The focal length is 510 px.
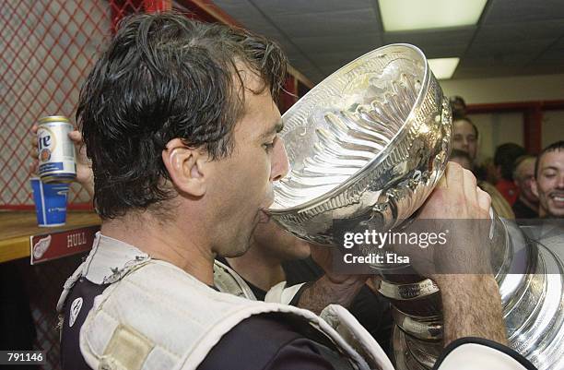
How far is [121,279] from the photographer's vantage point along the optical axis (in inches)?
18.4

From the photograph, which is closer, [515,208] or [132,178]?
[132,178]

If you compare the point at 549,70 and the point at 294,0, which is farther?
the point at 549,70

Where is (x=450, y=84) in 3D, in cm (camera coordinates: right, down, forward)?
(172, -103, 526)

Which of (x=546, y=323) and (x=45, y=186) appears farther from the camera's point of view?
(x=45, y=186)

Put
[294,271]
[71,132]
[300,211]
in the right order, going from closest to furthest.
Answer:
[300,211], [71,132], [294,271]

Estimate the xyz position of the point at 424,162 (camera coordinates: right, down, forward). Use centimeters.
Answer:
(13, -2, 47)

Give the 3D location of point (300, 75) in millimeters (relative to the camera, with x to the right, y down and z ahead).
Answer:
(73, -424, 1983)

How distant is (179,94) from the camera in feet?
1.57

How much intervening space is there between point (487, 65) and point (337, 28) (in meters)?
2.27

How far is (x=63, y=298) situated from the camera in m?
0.58

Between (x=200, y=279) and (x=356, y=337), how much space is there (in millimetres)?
171

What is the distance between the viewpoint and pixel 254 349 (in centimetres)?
39

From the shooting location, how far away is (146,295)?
432mm

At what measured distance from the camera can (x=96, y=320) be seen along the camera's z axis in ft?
1.47

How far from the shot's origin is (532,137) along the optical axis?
4.86m

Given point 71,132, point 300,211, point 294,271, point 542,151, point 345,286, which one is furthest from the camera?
point 542,151

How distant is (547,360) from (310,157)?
347 millimetres

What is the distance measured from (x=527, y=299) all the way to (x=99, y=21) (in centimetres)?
126

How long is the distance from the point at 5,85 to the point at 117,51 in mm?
1392

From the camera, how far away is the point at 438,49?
148 inches

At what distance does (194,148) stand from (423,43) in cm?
344

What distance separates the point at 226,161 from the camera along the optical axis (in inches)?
19.9
